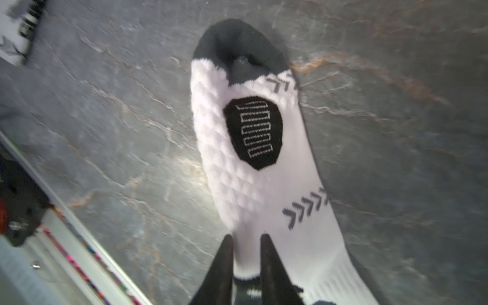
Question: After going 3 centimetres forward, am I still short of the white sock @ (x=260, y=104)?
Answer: yes

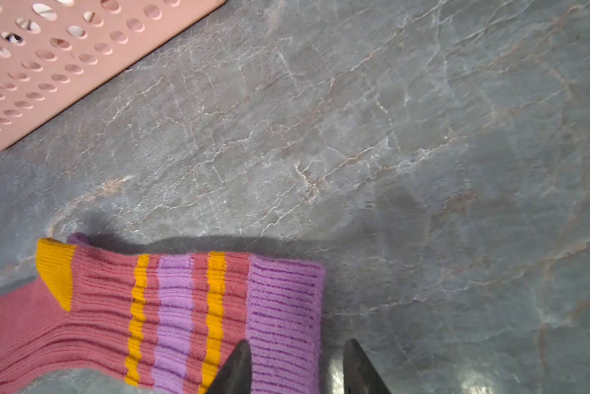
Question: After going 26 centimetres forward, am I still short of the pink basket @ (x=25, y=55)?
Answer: no

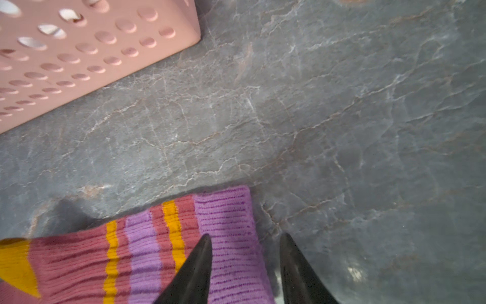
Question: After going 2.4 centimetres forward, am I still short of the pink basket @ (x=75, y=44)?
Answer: yes

